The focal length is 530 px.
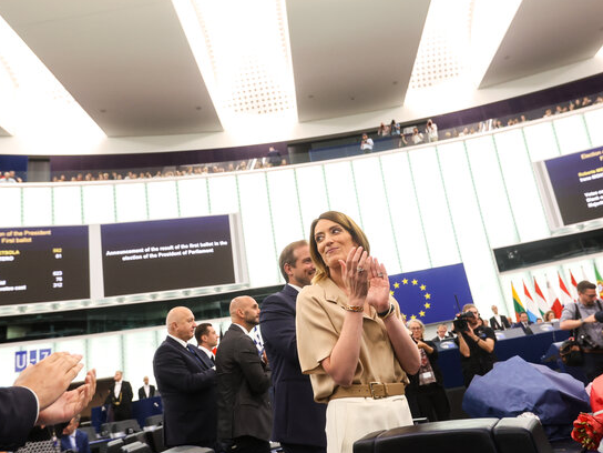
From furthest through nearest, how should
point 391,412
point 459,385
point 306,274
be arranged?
point 459,385
point 306,274
point 391,412

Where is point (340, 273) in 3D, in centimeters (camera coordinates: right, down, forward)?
(14, 17, 194)

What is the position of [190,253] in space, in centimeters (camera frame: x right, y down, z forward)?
(-276, 67, 1312)

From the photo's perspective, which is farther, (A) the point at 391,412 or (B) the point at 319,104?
(B) the point at 319,104

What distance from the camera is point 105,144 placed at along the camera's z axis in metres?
15.4

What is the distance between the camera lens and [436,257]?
1428 cm

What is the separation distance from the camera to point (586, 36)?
13877 millimetres

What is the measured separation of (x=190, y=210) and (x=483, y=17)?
933 cm

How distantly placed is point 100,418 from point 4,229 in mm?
5615

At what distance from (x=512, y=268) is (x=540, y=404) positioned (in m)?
12.7

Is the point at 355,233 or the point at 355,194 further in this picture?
the point at 355,194

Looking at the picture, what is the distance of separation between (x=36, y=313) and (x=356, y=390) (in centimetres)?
1279

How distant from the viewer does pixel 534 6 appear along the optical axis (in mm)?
12076

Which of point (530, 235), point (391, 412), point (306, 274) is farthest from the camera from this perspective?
point (530, 235)

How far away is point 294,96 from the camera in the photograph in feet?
49.4

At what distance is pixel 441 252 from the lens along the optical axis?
14282mm

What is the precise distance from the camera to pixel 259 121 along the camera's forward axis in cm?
1604

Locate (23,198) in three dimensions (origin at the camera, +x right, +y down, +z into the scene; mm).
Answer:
(-7129, -731, 13479)

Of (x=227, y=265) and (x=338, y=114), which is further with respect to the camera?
(x=338, y=114)

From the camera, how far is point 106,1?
9.74 m

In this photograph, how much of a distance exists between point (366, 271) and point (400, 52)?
1254 centimetres

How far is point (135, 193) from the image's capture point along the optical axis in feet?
47.3

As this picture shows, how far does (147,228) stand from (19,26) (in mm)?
5231
